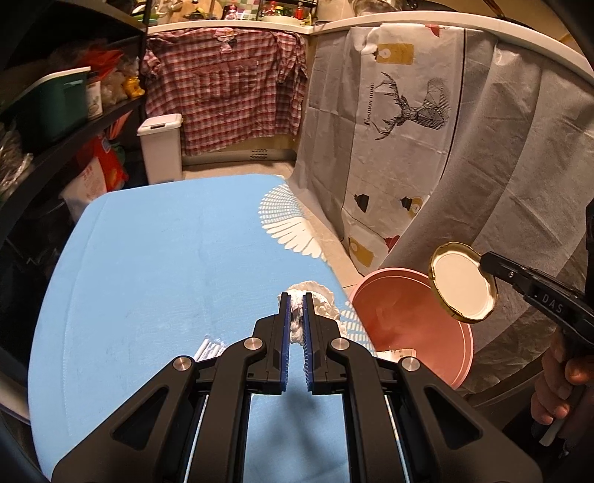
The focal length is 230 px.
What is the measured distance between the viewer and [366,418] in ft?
0.137

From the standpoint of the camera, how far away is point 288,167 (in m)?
1.306

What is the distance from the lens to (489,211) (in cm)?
32.2

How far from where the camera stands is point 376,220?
2.104 ft

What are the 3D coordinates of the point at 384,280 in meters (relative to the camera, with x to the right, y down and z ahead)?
(0.161, 0.071, 0.397)

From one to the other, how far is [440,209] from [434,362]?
307 mm

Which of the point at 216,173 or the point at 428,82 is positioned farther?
the point at 216,173

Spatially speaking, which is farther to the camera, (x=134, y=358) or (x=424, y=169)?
(x=424, y=169)

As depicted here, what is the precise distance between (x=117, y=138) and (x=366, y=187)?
1.029 metres

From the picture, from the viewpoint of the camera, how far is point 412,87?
1.266 feet

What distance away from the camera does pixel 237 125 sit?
1.040 meters

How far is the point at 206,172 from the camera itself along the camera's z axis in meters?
1.131

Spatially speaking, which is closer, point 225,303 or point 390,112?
point 225,303

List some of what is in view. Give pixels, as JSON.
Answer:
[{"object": "tissue wad", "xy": [316, 303]}]

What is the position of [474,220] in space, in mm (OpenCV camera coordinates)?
(349, -41, 350)

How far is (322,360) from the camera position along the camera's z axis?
69 millimetres

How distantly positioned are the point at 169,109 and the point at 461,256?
1217 millimetres

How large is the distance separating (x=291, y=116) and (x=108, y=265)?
1.097 meters
